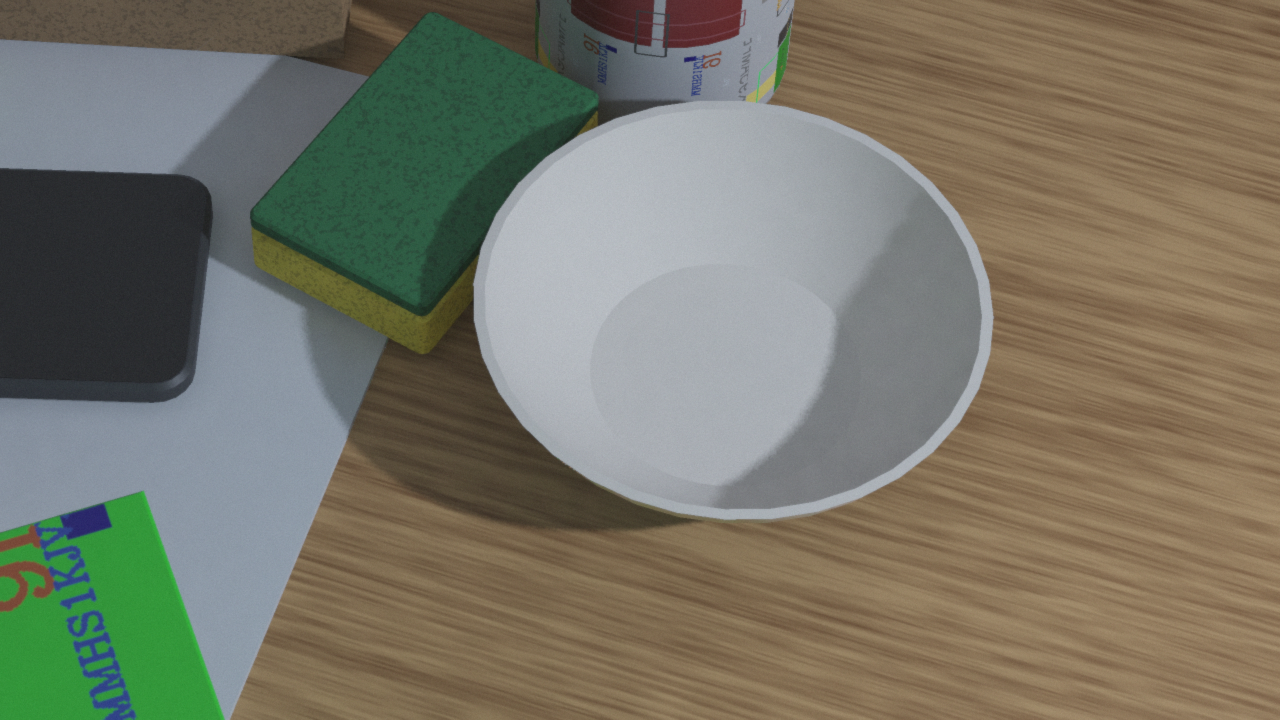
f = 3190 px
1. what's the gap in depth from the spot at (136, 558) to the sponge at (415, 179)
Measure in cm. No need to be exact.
Something like 25 centimetres.
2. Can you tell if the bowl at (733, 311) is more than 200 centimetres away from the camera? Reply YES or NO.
NO.
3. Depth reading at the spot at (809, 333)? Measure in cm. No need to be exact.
Approximately 87 centimetres.
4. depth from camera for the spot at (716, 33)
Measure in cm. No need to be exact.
It's roughly 88 centimetres from the lens.
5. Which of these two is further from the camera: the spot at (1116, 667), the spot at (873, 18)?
The spot at (873, 18) lies farther out.
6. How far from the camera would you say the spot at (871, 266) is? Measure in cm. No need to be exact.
About 88 centimetres from the camera.
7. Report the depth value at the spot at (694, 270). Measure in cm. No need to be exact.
The depth is 88 centimetres.
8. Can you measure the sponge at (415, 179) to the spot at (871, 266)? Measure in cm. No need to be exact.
About 13 centimetres.
